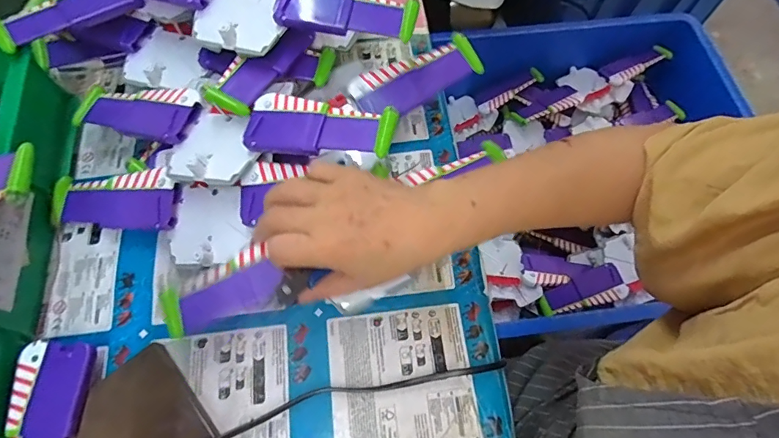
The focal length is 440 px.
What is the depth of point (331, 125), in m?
0.339
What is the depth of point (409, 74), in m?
0.404
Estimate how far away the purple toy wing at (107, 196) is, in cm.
38.3
